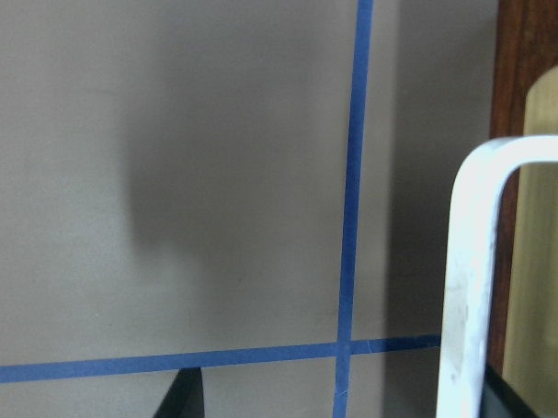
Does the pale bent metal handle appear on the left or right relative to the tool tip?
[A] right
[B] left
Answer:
A
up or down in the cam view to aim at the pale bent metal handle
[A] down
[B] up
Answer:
B
